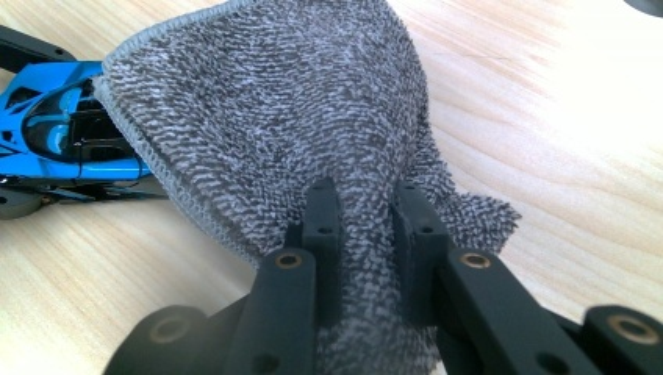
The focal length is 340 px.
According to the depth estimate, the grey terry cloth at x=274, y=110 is 11cm from the camera.
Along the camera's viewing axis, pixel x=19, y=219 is 16cm out.
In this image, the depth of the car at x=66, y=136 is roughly 14cm.
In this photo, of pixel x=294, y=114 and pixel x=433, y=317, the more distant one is pixel x=294, y=114.
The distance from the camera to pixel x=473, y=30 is 19cm.
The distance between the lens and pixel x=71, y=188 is 15cm.
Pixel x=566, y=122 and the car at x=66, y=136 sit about 23cm from each other.
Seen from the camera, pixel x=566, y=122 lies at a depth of 17cm.
